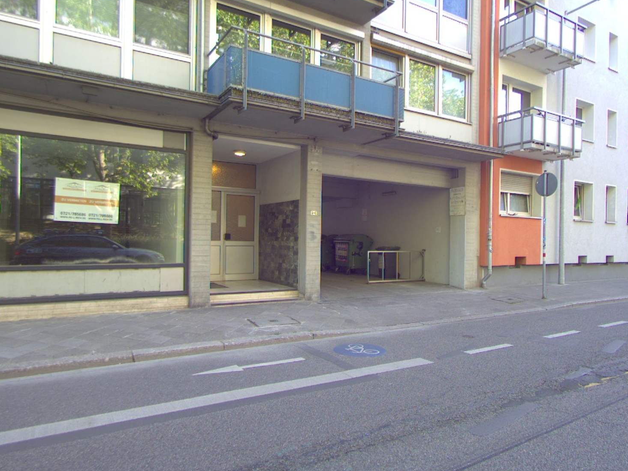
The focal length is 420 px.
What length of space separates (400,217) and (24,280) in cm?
1103

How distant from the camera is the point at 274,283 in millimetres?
10122

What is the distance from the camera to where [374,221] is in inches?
620

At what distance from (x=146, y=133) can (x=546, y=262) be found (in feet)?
43.0

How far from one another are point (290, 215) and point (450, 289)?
490 centimetres

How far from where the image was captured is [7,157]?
37.8ft

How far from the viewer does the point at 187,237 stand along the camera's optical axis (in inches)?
319

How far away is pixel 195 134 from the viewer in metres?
8.14

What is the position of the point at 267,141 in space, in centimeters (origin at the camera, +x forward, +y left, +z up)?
(922, 103, 198)

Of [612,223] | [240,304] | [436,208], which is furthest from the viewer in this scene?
[612,223]

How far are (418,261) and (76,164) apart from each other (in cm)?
1108

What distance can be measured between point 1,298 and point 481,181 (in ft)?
38.4

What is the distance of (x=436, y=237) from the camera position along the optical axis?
43.4 ft

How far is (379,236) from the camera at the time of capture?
15496 millimetres

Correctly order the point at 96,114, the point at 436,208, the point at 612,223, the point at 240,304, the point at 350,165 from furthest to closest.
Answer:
the point at 612,223 > the point at 436,208 > the point at 350,165 > the point at 240,304 > the point at 96,114

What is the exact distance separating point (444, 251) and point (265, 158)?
6.06 metres

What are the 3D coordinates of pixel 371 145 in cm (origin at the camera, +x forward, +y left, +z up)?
(1036, -140, 213)

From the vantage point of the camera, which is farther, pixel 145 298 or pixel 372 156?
pixel 372 156

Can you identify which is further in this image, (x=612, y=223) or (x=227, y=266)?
(x=612, y=223)

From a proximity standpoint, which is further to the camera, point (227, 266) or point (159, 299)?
point (227, 266)

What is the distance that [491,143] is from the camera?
12.5m

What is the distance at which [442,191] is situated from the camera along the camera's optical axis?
13.0 metres

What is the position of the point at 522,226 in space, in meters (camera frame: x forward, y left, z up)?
(13.40, -6.54, 0.28)
